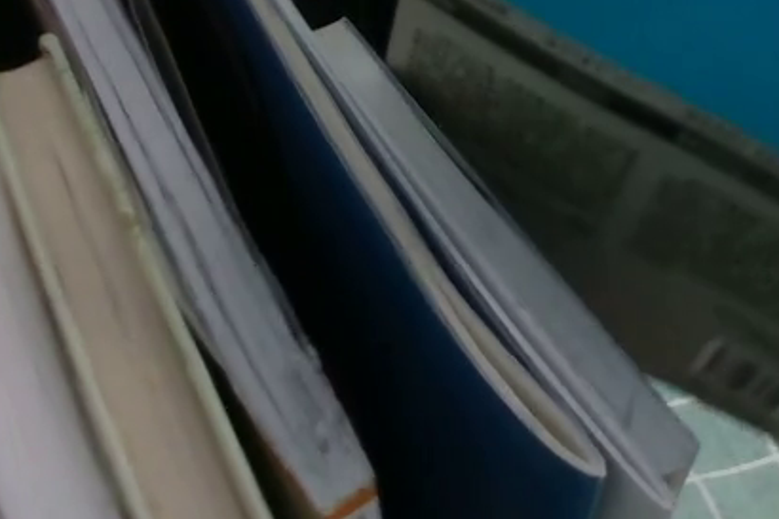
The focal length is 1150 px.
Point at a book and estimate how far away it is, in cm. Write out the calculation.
Location: (249, 329)
Opposite edges: (172, 269), (246, 231)
Span in pixels = sqrt((246 - 172)^2 + (269 - 231)^2) = 83 px
True span ≈ 2.0 cm
Distance = focal length * true span / span in pixels = 1150 * 2.0 / 83 = 27.7 cm
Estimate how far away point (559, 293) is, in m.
0.269
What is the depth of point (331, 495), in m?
0.243
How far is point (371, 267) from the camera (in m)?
0.286
